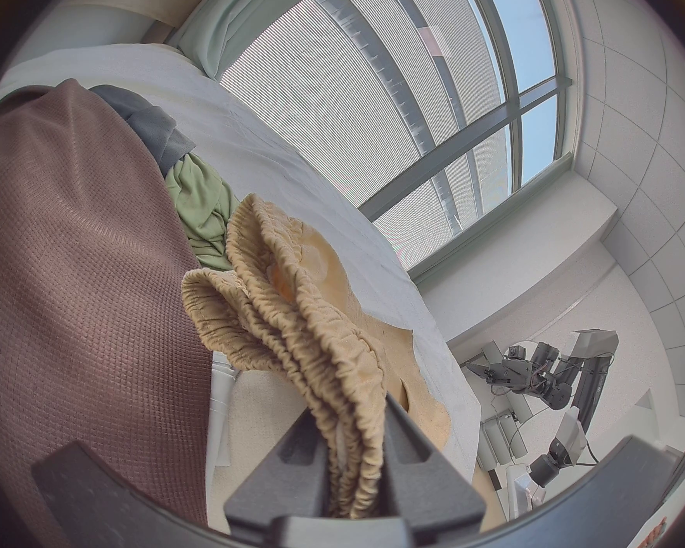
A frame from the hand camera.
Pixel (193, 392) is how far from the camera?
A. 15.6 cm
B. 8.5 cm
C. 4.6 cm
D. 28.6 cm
B
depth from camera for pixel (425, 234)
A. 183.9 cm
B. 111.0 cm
A
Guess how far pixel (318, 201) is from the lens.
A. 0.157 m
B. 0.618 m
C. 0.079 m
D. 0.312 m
B
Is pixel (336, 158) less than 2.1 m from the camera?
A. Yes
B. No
A
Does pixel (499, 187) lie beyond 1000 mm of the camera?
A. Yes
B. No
A
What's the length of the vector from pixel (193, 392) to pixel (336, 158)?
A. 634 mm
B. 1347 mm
B
